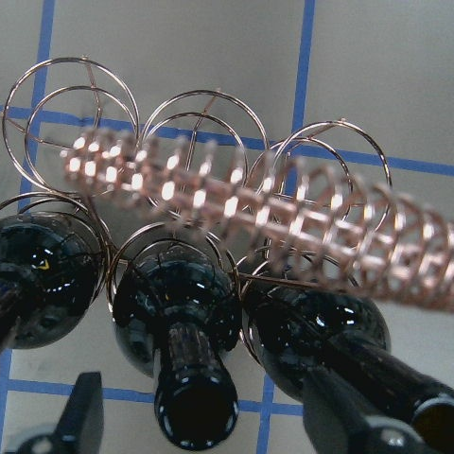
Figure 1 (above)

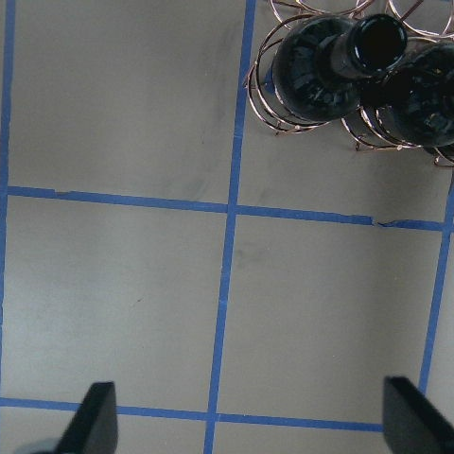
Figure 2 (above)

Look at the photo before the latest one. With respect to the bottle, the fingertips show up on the right side of the frame.
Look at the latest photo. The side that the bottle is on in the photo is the right.
